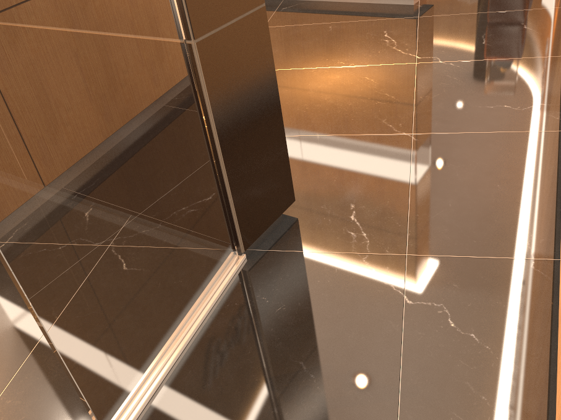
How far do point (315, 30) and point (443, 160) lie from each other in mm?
2330

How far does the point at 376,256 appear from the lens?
2.19m

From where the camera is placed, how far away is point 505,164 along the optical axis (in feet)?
8.50

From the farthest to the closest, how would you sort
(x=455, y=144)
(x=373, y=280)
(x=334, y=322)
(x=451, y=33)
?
1. (x=451, y=33)
2. (x=455, y=144)
3. (x=373, y=280)
4. (x=334, y=322)

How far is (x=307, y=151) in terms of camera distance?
9.69 feet

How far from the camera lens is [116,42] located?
1467 mm

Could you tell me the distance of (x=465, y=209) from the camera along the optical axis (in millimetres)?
2360

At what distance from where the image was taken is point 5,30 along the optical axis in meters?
1.16

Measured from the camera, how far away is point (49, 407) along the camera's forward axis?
1.82m

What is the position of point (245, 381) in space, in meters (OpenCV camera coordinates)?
(-0.11, 0.56, 1.79)

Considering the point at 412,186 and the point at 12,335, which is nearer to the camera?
the point at 12,335

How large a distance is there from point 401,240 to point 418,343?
54 cm

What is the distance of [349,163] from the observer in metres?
2.79

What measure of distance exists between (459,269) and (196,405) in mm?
1073

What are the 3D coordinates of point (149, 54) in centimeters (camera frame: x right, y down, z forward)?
(-38, -45, 160)

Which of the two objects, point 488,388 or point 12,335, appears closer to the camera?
point 488,388

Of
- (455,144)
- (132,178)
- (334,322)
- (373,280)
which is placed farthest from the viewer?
(455,144)

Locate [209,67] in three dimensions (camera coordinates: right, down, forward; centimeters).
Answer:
(-23, -48, 183)

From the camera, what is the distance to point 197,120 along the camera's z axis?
187 cm

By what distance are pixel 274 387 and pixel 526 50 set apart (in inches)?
118

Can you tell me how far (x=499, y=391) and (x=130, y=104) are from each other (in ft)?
4.48

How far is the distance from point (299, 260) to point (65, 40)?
126cm

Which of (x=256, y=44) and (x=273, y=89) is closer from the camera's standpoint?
(x=256, y=44)
